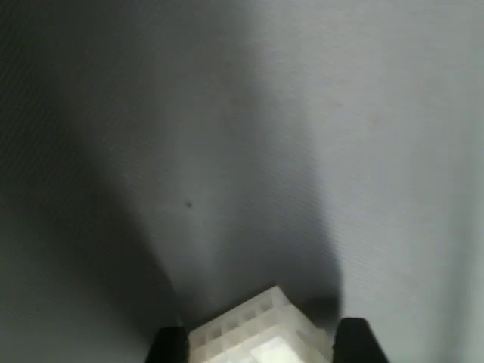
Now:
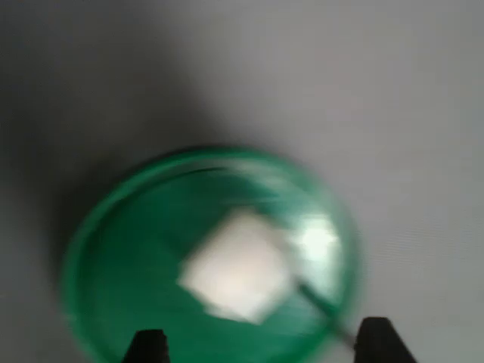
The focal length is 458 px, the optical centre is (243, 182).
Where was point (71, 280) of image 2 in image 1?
out of view
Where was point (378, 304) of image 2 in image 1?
out of view
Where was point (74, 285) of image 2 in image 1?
out of view
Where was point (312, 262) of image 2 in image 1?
out of view
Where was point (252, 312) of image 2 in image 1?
out of view
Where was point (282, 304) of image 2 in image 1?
out of view
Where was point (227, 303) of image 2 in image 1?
out of view
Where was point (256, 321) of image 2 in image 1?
out of view
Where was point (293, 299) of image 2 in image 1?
out of view
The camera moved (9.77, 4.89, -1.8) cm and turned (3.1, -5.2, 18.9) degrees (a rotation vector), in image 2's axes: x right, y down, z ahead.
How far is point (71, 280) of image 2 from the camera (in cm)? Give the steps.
Same point in image 1: out of view, so can't triangulate
Estimated depth ~ 14.6 cm
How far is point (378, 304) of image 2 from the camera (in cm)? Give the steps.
Same point in image 1: out of view, so can't triangulate
Estimated depth ~ 16.9 cm
